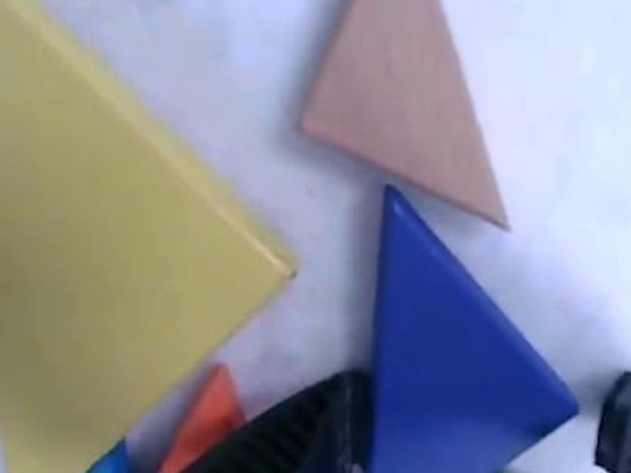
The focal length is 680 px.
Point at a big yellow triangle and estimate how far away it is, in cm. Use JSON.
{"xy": [79, 247], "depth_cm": 9.7}
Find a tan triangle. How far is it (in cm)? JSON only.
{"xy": [403, 88], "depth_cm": 9.1}
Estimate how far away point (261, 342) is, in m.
0.110
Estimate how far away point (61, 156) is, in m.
0.093
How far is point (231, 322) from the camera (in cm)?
10.1
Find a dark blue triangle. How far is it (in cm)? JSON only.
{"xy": [449, 369], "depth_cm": 10.6}
